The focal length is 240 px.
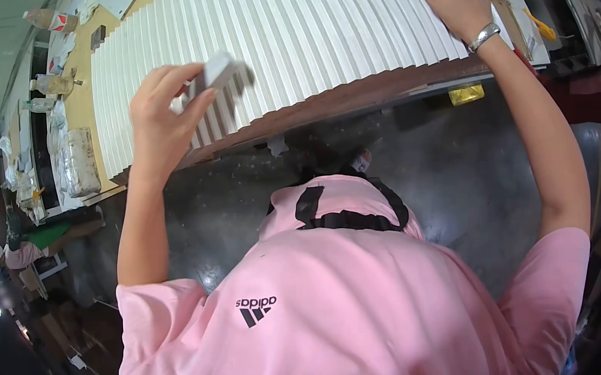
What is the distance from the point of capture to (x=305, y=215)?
1.171 ft

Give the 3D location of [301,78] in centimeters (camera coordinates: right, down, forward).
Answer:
(0.2, -12.1, 24.3)

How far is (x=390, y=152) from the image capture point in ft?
4.142

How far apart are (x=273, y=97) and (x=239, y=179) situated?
4.001 ft

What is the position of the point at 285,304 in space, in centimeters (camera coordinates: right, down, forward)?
(-1.1, 10.1, 18.4)

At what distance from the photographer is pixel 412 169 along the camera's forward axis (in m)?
1.256

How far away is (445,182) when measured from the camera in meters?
1.237

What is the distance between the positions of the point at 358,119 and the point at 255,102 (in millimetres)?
1091

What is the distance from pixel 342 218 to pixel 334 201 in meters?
0.044

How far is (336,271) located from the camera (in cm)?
20.9

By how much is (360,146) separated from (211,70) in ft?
3.764

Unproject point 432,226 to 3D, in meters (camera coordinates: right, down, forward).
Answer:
(0.837, 0.262, 1.310)

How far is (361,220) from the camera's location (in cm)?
33.5

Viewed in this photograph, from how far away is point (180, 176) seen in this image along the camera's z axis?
1.462 meters

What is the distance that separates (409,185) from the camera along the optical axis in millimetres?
1285

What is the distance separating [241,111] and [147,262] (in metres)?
0.242

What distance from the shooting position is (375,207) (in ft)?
1.213

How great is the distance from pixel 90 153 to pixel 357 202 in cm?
79.6
